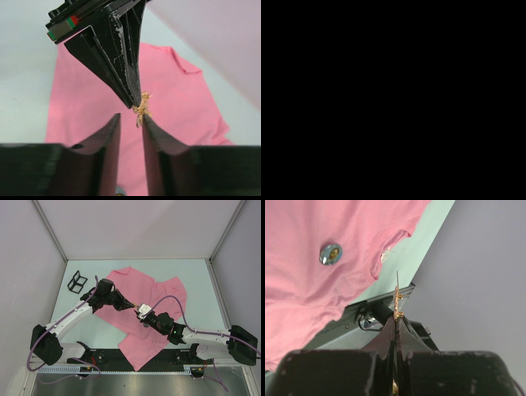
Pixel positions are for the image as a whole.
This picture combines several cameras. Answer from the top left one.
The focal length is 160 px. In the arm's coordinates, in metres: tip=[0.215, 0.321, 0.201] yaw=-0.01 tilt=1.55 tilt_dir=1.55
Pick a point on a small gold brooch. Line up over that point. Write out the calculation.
Small gold brooch: at (142, 107)
Going straight down, the gripper lands at: (102, 167)
Error right in the image: about 0.014 m
Error up in the image: about 0.016 m
Image right, in the arm's axes = (cos(yaw), sin(yaw)) = (cos(-0.01), sin(-0.01)) = (1.000, -0.010)
Image up, in the arm's axes = (-sin(yaw), cos(yaw)) = (0.010, 1.000)
Move = error right * image right + error up * image up = 0.014 * (1.000, -0.010) + 0.016 * (0.010, 1.000) = (0.014, 0.016) m
Target = tip + move = (0.215, 0.321) + (0.014, 0.016) = (0.229, 0.337) m
Length of the move = sqrt(0.014^2 + 0.016^2) = 0.021 m
Already lined up (within 0.02 m)? 0.021 >= 0.02, so no
